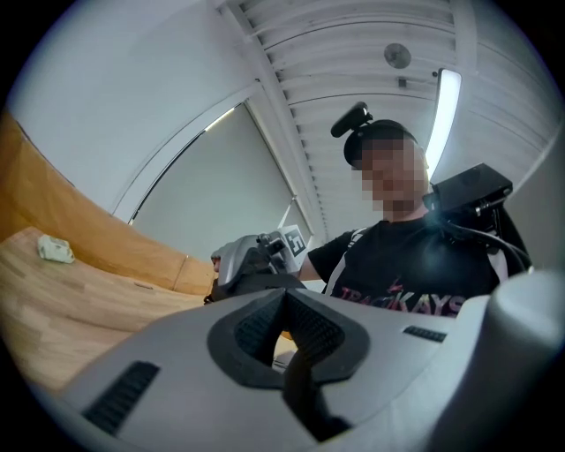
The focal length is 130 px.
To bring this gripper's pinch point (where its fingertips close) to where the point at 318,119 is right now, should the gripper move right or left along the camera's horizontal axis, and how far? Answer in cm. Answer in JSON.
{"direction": "right", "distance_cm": 43.0}

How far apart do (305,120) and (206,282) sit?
2.01 metres

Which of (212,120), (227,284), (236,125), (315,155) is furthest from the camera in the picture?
(315,155)

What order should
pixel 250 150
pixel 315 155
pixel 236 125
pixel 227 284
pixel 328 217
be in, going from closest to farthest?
1. pixel 227 284
2. pixel 236 125
3. pixel 250 150
4. pixel 315 155
5. pixel 328 217

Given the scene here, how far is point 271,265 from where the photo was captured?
23.6 cm

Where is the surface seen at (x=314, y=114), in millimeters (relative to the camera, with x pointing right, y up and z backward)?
(388, 1317, -1279)

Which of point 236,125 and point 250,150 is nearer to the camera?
point 236,125

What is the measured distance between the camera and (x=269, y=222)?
1.84m

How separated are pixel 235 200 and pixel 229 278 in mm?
1225

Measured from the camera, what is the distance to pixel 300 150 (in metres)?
1.71

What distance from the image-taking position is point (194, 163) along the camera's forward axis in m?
0.85

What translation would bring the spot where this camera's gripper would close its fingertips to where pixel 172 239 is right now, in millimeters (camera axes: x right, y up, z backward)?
(-799, -49, -694)

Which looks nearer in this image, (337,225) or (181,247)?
(181,247)

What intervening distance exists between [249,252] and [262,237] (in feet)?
0.15

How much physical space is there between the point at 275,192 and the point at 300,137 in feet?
2.81

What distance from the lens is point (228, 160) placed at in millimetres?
1104

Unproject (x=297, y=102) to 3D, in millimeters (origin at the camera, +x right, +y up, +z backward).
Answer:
(177, 1429, -1216)

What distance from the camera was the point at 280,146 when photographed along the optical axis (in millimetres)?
1546

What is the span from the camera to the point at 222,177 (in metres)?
1.09

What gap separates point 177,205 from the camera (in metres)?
0.80

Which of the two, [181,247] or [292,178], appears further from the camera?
[292,178]

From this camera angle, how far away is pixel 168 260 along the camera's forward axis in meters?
0.65

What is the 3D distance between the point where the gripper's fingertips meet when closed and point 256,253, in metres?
0.12

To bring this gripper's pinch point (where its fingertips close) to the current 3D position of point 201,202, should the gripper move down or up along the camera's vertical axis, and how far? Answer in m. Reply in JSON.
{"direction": "up", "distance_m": 0.239}

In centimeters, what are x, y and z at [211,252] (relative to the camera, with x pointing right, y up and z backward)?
(-64.0, -24.9, -111.6)

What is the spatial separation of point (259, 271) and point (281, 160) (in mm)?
1757

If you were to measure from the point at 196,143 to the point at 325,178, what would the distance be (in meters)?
1.91
